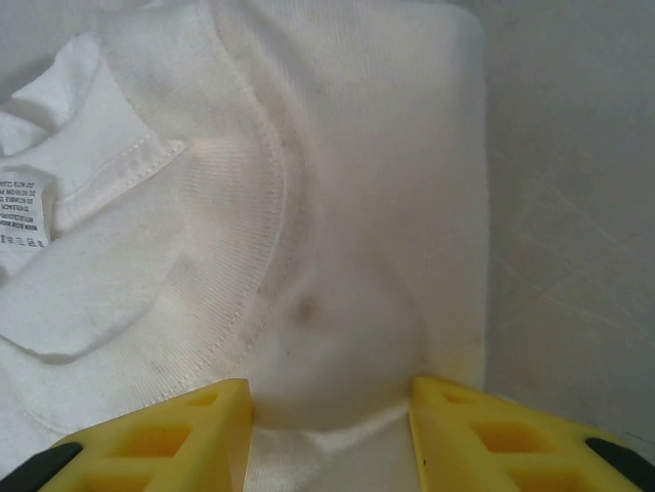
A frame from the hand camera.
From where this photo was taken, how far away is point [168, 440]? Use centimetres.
About 7.2 cm.
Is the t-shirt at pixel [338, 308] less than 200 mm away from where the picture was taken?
Yes.
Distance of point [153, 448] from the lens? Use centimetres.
It's roughly 7.3 cm from the lens.
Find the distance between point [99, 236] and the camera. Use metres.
Point [99, 236] sits about 0.125 m away.
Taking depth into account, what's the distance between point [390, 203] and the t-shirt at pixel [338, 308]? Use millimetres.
roughly 28 mm
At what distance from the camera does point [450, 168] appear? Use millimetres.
Roughly 91 mm from the viewpoint.
